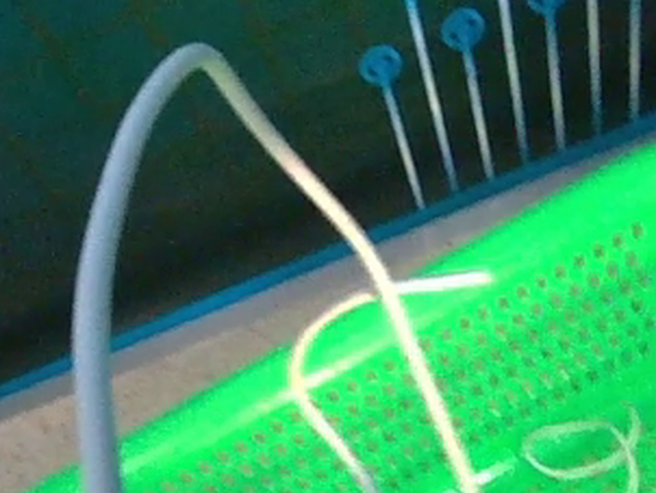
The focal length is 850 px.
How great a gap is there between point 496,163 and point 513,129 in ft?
0.069

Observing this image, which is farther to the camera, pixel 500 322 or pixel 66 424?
pixel 66 424

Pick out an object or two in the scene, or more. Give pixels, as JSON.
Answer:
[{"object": "white cable", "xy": [87, 426]}]

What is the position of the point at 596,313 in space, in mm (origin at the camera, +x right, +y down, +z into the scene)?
(93, 24, 314)

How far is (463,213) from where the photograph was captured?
449mm

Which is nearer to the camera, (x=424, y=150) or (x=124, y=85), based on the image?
(x=124, y=85)

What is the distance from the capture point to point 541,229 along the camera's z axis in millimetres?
292

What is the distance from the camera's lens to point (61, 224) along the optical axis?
38.8cm

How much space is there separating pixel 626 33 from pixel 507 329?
17.7 centimetres

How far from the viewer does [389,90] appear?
0.390 meters

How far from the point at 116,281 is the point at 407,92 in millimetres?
169

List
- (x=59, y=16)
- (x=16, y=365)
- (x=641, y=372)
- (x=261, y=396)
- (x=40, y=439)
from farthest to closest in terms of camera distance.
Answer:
1. (x=16, y=365)
2. (x=40, y=439)
3. (x=641, y=372)
4. (x=59, y=16)
5. (x=261, y=396)

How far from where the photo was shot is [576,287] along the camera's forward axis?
30.4cm

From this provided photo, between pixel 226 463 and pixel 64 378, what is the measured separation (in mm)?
183

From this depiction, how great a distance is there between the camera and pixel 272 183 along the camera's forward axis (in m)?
0.410

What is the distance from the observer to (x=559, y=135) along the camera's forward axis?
0.444m

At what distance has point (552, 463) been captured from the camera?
33.3cm

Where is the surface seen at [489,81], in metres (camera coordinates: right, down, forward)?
(0.072, -0.074, 0.405)
